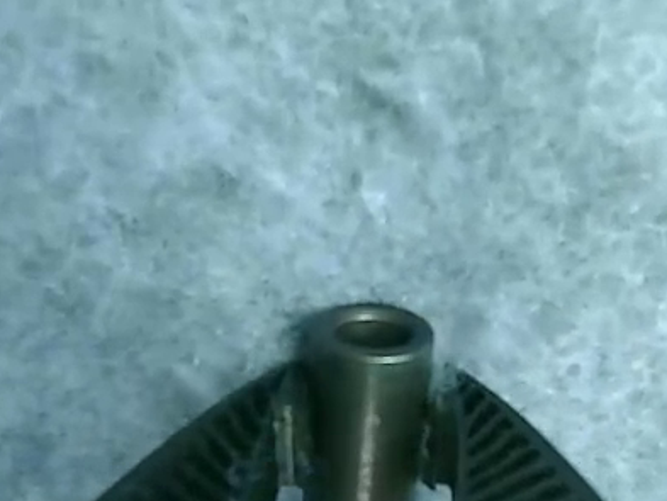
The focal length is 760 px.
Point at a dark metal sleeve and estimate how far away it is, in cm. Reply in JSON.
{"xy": [367, 432], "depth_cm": 10.8}
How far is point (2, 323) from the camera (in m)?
0.118
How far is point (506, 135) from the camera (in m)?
0.105
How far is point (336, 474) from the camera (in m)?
0.111
